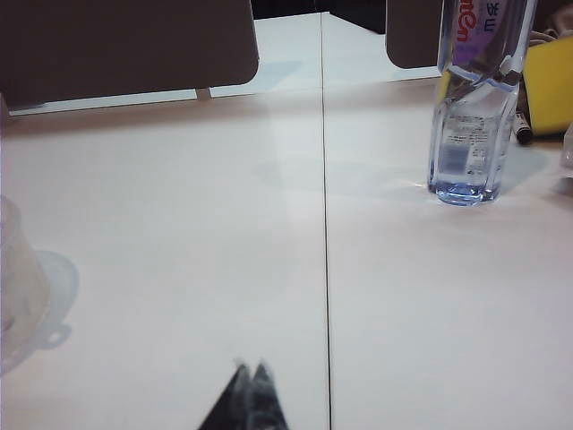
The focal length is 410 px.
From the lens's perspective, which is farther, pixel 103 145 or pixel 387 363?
pixel 103 145

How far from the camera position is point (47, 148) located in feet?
1.90

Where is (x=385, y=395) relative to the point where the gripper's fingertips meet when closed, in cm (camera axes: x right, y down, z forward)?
(6.1, 6.4, 13.1)

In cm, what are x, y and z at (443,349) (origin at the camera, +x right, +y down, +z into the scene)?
(9.2, 8.2, 24.7)

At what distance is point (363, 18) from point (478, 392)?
3.286 ft

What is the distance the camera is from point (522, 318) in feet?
0.85

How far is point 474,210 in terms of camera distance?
0.36 meters

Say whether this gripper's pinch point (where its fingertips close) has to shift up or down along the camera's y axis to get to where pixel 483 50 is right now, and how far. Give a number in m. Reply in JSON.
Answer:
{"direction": "up", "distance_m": 0.154}

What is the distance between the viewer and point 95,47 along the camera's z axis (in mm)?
635

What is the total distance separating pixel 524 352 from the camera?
240mm

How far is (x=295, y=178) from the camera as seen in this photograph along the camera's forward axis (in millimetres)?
437

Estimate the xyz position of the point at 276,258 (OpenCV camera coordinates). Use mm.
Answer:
(-13, 36, 332)

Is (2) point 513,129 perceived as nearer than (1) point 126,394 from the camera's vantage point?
No

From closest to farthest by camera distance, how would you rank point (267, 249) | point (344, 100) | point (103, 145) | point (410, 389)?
point (410, 389) → point (267, 249) → point (103, 145) → point (344, 100)

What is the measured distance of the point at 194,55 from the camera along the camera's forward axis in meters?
0.63

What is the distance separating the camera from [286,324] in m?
0.28

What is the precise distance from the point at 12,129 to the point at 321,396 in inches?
26.96

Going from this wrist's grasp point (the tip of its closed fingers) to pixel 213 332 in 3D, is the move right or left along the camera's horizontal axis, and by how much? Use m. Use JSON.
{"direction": "left", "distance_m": 0.044}

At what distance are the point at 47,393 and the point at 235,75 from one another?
52.3 centimetres

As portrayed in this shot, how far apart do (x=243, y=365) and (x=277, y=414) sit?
39 millimetres

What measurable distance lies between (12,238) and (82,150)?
318 mm

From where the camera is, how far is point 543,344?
0.24m

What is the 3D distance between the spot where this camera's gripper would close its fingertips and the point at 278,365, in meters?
0.16

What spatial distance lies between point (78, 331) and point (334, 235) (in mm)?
208

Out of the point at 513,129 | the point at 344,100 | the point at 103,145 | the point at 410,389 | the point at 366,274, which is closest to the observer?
the point at 410,389

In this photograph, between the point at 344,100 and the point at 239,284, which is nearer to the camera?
the point at 239,284

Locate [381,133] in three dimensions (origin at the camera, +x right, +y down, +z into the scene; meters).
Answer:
(0.113, -0.101, 0.509)
